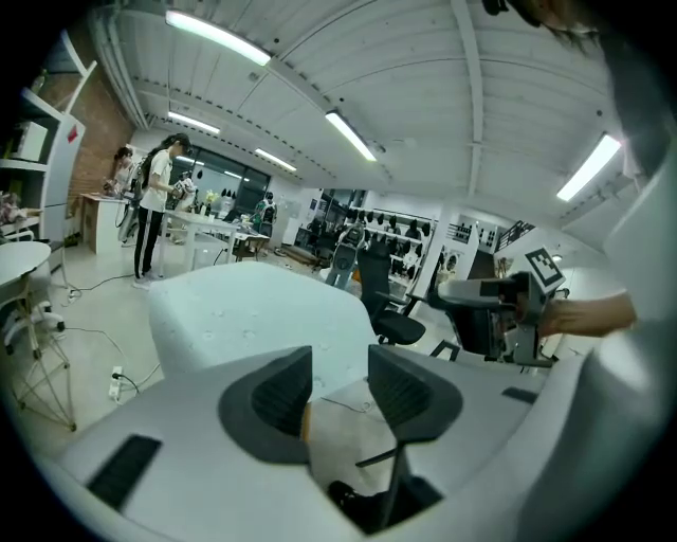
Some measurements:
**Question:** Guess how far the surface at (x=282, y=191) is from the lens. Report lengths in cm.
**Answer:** Seen from the camera, the surface at (x=282, y=191) lies at a depth of 470.3 centimetres.

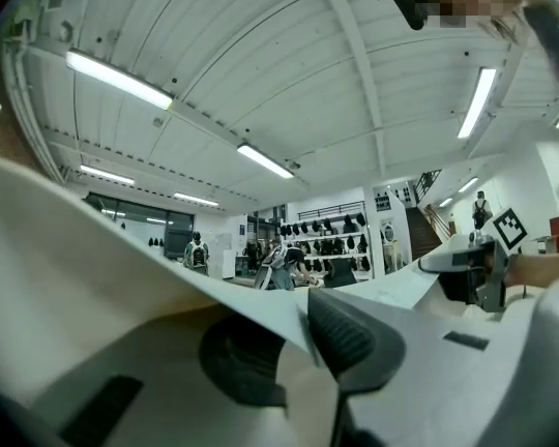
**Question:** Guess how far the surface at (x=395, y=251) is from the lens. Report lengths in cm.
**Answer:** Seen from the camera, the surface at (x=395, y=251) lies at a depth of 424.6 centimetres.

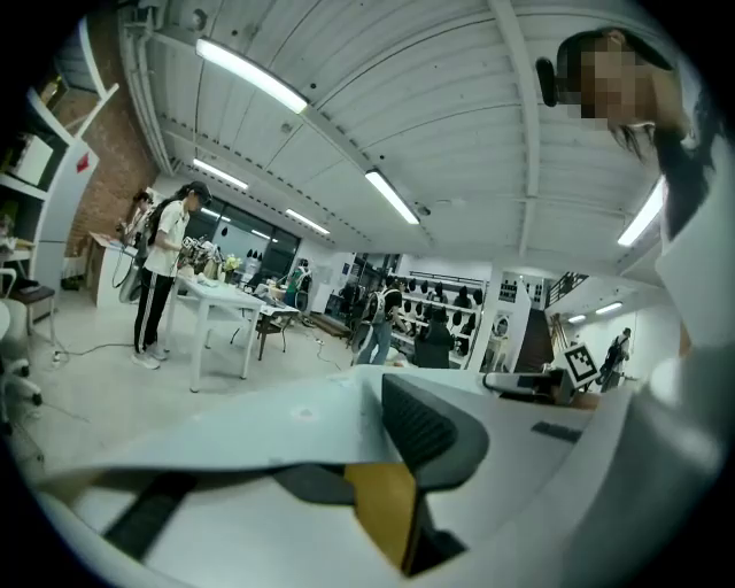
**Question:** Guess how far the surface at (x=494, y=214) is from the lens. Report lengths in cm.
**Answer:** Seen from the camera, the surface at (x=494, y=214) lies at a depth of 216.0 centimetres.

